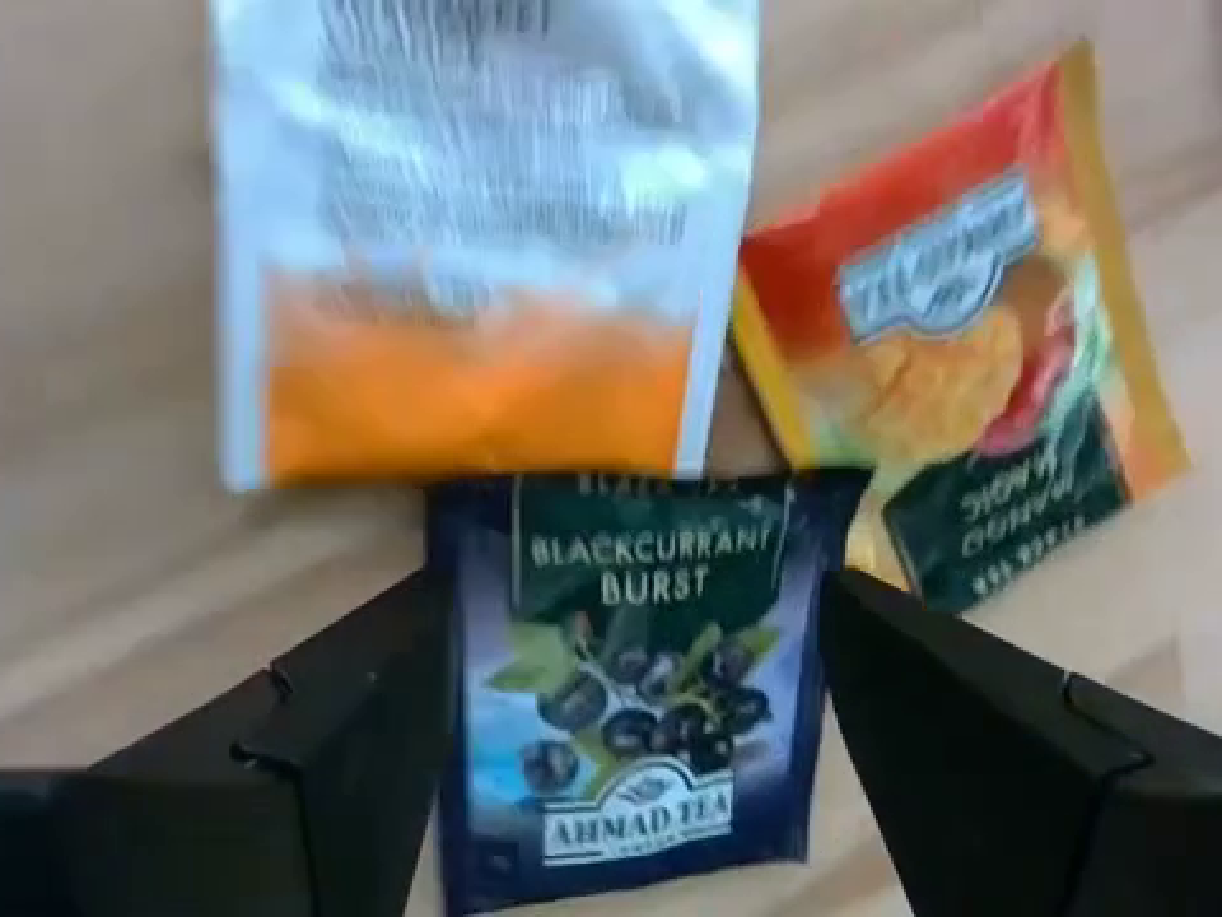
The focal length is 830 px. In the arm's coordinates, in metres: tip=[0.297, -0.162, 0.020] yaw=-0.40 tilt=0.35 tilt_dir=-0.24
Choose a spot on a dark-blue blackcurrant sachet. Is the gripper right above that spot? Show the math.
Dark-blue blackcurrant sachet: at (632, 673)
Going straight down, the gripper lands at: (624, 573)
Error right in the image ≈ 0.002 m
Error up in the image ≈ -0.017 m
Image right, in the arm's axes = (cos(yaw), sin(yaw)) = (cos(-0.40), sin(-0.40)) = (0.921, -0.389)
Image up, in the arm's axes = (-sin(yaw), cos(yaw)) = (0.389, 0.921)
Move = error right × image right + error up × image up = 0.002 × (0.921, -0.389) + (-0.017) × (0.389, 0.921) = (-0.005, -0.016) m
New position = tip + move = (0.297, -0.162) + (-0.005, -0.016) = (0.292, -0.178) m
Length of the move = √((-0.005)² + (-0.016)²) = 0.017 m
Lined up (within 0.02 m)? 0.017 < 0.02, so yes
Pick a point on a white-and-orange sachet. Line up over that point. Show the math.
White-and-orange sachet: at (477, 233)
Going straight down, the gripper lands at: (624, 573)
Error right in the image ≈ -0.019 m
Error up in the image ≈ 0.048 m
Image right, in the arm's axes = (cos(yaw), sin(yaw)) = (cos(-0.40), sin(-0.40)) = (0.921, -0.389)
Image up, in the arm's axes = (-sin(yaw), cos(yaw)) = (0.389, 0.921)
Move = error right × image right + error up × image up = -0.019 × (0.921, -0.389) + 0.048 × (0.389, 0.921) = (0.001, 0.052) m
New position = tip + move = (0.297, -0.162) + (0.001, 0.052) = (0.298, -0.110) m
Length of the move = √(0.001² + 0.052²) = 0.052 m
Lined up already (within 0.02 m)? 0.052 ≥ 0.02, so no
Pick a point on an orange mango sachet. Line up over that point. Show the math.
Orange mango sachet: at (958, 334)
Going straight down, the gripper lands at: (624, 573)
Error right in the image ≈ 0.053 m
Error up in the image ≈ 0.033 m
Image right, in the arm's axes = (cos(yaw), sin(yaw)) = (cos(-0.40), sin(-0.40)) = (0.921, -0.389)
Image up, in the arm's axes = (-sin(yaw), cos(yaw)) = (0.389, 0.921)
Move = error right × image right + error up × image up = 0.053 × (0.921, -0.389) + 0.033 × (0.389, 0.921) = (0.062, 0.010) m
New position = tip + move = (0.297, -0.162) + (0.062, 0.010) = (0.359, -0.152) m
Length of the move = √(0.062² + 0.010²) = 0.063 m
Lined up already (within 0.02 m)? 0.063 ≥ 0.02, so no
